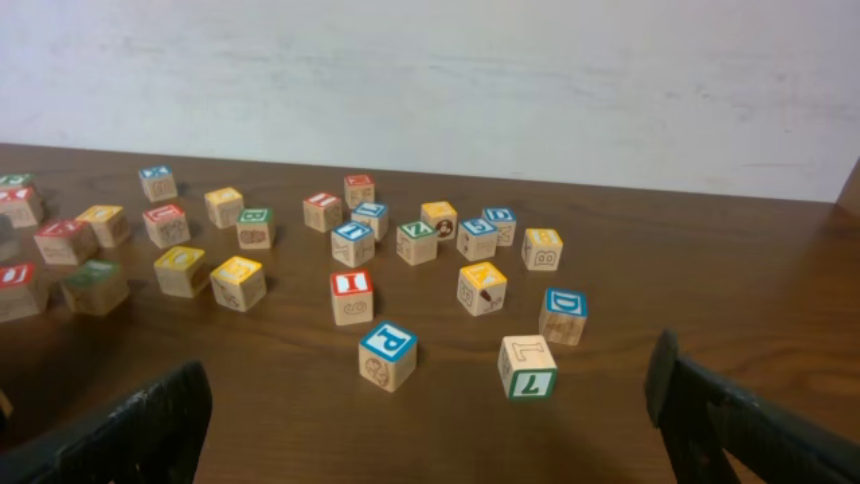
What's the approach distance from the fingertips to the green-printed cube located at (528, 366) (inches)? 6.0
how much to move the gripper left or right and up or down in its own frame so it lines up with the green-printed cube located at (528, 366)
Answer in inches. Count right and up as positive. [2.6, -4.8]
